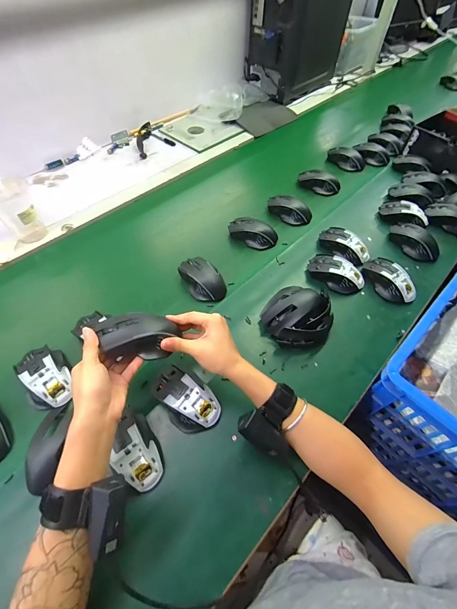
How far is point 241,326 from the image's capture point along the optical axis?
0.552m

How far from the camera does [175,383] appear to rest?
45.3 centimetres

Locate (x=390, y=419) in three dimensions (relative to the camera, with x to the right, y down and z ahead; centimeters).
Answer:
(29.4, 20.9, 53.4)

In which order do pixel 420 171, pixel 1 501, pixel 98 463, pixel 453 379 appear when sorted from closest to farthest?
pixel 98 463 < pixel 1 501 < pixel 453 379 < pixel 420 171

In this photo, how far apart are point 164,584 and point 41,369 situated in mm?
342

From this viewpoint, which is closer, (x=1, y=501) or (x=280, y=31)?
(x=1, y=501)

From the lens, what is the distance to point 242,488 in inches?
16.14

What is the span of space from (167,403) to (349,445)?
0.260 meters

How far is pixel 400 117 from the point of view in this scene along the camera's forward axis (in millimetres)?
1032

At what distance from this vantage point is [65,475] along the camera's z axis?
30.8 cm

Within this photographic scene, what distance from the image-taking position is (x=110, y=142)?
0.923m

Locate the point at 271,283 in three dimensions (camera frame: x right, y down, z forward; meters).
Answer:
(0.090, -0.045, 0.623)

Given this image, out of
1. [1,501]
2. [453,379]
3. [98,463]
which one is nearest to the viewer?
[98,463]

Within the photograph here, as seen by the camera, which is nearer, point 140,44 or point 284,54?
point 140,44

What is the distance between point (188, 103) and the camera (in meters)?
1.046

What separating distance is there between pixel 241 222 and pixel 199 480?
525 millimetres

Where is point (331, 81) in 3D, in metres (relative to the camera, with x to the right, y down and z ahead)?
(0.435, -0.942, 1.241)

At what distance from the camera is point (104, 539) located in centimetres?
28.6

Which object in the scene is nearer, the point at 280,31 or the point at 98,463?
the point at 98,463

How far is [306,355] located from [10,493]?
512 mm

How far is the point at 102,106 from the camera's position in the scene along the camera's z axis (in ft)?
2.817

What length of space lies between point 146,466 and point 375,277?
1.766 feet

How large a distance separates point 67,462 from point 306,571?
1.256ft
